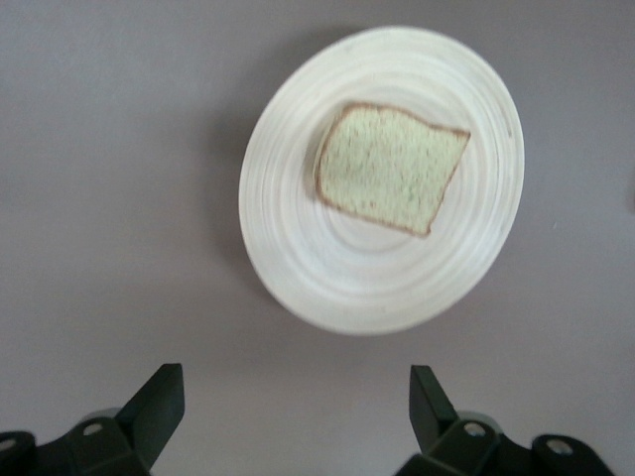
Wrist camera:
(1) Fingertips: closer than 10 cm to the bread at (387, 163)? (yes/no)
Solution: No
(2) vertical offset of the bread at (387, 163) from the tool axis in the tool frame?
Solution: 12.0 cm up
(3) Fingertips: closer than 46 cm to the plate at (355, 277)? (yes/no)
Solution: Yes
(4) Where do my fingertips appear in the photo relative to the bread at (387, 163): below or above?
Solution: Below
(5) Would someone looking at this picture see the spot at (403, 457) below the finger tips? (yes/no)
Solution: Yes
